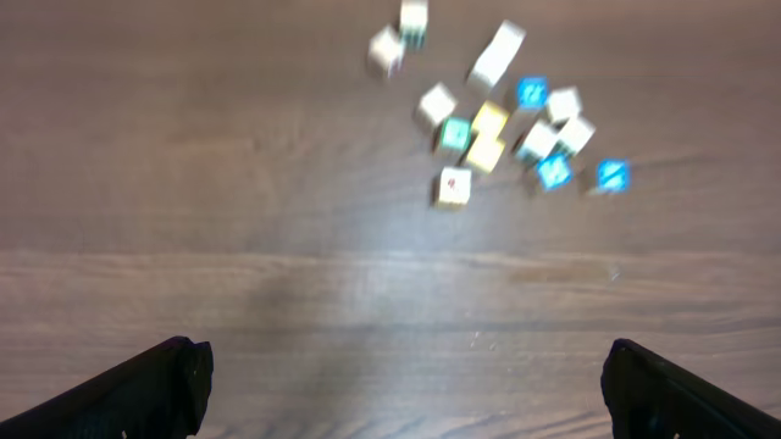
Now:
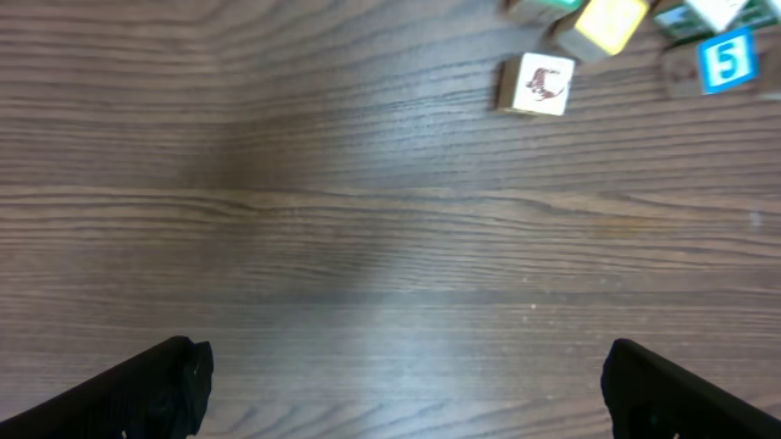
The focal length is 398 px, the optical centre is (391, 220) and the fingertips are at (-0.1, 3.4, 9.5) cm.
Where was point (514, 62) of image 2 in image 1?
[438, 176]
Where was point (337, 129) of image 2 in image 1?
[340, 217]
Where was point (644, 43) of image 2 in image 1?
[511, 168]
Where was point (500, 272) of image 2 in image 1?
[450, 308]
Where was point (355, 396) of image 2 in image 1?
[352, 414]
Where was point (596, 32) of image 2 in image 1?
[479, 160]
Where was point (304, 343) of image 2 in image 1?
[314, 366]
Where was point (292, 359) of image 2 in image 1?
[304, 380]
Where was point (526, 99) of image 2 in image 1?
[446, 193]
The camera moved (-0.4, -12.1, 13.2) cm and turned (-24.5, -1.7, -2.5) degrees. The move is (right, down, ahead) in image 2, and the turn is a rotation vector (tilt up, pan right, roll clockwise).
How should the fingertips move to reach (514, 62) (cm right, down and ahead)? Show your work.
Same point in image 1: (438, 176)
Lens distortion: small
With the camera's turn undone = (438, 176) rotated by (24.5, 1.7, 2.5) degrees = (465, -15)
Shift in y = -15 − 62 = -77 px
Pixels from centre = -15 − 220 = -235 px
Depth = (focal length × move down − pixels from centre × move ahead) ÷ shift = (398 × (-12.1) − (-235) × 13.2) ÷ (-77) = (-4815.8 − (-3102)) ÷ (-77) = -1713.8 ÷ (-77) = 22.3 cm
Right of the camera = (x − centre x) × depth ÷ focal length = (514 − 391) × 22.3 ÷ 398 = 6.9 cm
Down from the camera = (y − centre y) × depth ÷ focal length = (62 − 220) × 22.3 ÷ 398 = -8.9 cm
From the fingertips = (right, down, depth) − fingertips = (6.9, -8.9, 22.3) − (-0.1, 3.4, 9.5) = (7.0, -12.3, 12.8) cm
Between the fingers? no
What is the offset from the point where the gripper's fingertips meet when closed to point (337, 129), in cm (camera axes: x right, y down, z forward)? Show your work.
Same point in image 1: (340, 217)
Lens distortion: small
With the camera's turn undone = (340, 217) rotated by (24.5, 1.7, 2.5) degrees = (352, 33)
Shift in y = 33 − 129 = -96 px
Pixels from centre = 33 − 220 = -187 px
Depth = (focal length × move down − pixels from centre × move ahead) ÷ shift = (398 × (-12.1) − (-187) × 13.2) ÷ (-96) = (-4815.8 − (-2468.4)) ÷ (-96) = -2347.4 ÷ (-96) = 24.5 cm
Right of the camera = (x − centre x) × depth ÷ focal length = (337 − 391) × 24.5 ÷ 398 = -3.3 cm
Down from the camera = (y − centre y) × depth ÷ focal length = (129 − 220) × 24.5 ÷ 398 = -5.6 cm
From the fingertips = (right, down, depth) − fingertips = (-3.3, -5.6, 24.5) − (-0.1, 3.4, 9.5) = (-3.2, -9.0, 15.0) cm
Between the fingers? no
